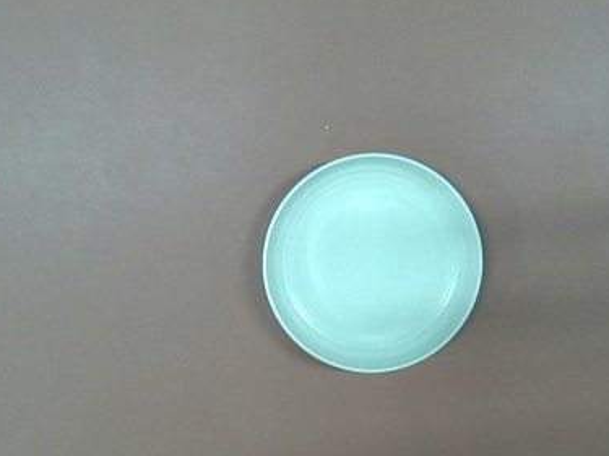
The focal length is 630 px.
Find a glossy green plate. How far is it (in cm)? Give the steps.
Position in the image: (372, 252)
Opposite edges: (263, 263), (481, 263)
Size in pixels = 481 - 263 = 218 px
True size ≈ 17.9 cm
Distance from the camera = focal length · true size / size in pixels = 630 · 17.9 / 218 = 51.7 cm
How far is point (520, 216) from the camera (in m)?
0.528
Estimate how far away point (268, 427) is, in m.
0.556
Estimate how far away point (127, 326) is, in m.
0.542
